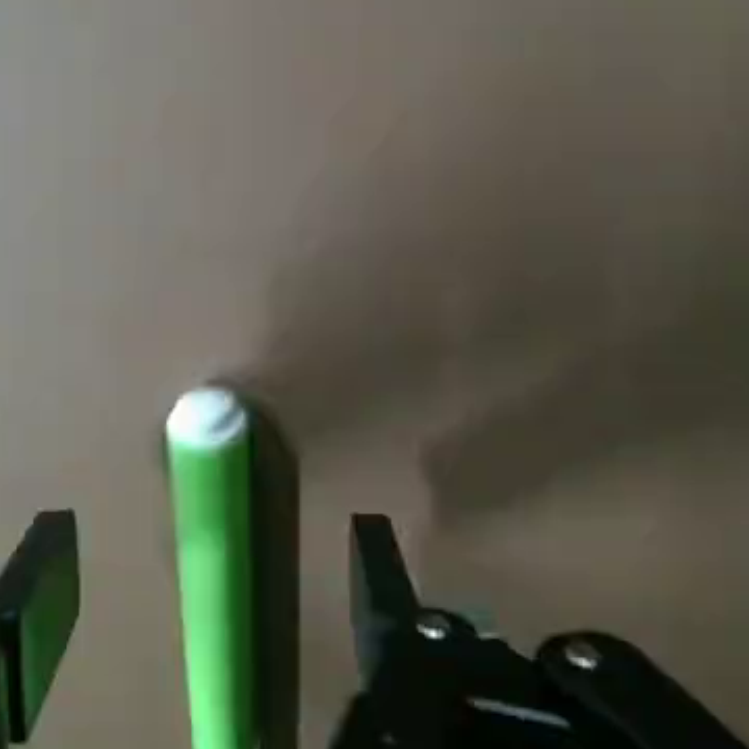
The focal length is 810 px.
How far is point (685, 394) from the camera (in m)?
0.15
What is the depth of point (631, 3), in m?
0.13
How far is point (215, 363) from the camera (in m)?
0.16
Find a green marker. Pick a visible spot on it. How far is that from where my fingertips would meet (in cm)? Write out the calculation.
Where the fingertips would meet: at (216, 543), depth ~ 15.6 cm
Green marker: at (209, 419), depth ~ 15.4 cm
Ahead = object depth - fingertip depth = 15.4 - 15.6 = -0.2 cm
Right of the fingertips ~ -0.1 cm
Down from the fingertips ~ -2.5 cm
Straight-line distance = sqrt(ahead**2 + right**2 + down**2) = sqrt((-0.2)**2 + (-0.1)**2 + (-2.5)**2) = 2.5 cm
